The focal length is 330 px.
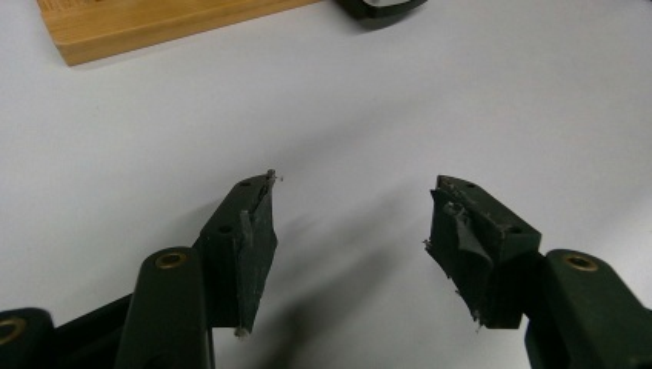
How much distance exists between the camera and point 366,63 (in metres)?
0.166

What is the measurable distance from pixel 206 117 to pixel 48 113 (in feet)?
0.185

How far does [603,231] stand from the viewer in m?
0.148

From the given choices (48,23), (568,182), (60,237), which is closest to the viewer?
(60,237)

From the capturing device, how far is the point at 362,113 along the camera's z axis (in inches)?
5.97

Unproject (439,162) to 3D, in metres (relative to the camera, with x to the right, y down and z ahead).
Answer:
(0.050, -0.010, 0.148)

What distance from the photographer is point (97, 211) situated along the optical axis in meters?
0.112

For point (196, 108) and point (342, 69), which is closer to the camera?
point (196, 108)

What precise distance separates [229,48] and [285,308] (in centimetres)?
11.7

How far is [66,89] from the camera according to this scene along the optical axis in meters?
0.129

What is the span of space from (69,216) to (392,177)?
4.62 inches

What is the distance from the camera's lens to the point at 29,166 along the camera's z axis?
0.114m

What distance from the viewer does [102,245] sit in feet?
0.353

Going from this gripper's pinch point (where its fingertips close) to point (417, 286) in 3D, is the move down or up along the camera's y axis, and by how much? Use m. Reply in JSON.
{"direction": "down", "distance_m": 0.030}

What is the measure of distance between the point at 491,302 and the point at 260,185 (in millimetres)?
62

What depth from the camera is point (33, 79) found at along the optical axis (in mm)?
129

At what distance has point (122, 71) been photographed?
0.138 meters

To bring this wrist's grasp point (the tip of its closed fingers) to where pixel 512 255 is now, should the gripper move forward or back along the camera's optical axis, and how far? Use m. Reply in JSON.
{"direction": "back", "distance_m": 0.043}

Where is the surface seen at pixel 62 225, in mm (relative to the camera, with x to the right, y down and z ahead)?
(-86, 13, 108)

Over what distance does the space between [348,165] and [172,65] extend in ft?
0.286

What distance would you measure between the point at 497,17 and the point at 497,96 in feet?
0.219

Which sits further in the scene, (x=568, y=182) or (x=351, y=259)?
(x=568, y=182)

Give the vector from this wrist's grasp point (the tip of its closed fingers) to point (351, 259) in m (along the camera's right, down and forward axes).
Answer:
(0.000, 0.019, 0.008)

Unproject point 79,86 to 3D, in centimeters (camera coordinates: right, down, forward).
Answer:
(-9.8, -3.9, 13.1)

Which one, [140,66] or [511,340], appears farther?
[140,66]

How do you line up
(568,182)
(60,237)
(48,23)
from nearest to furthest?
(60,237)
(48,23)
(568,182)

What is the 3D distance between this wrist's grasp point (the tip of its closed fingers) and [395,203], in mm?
28
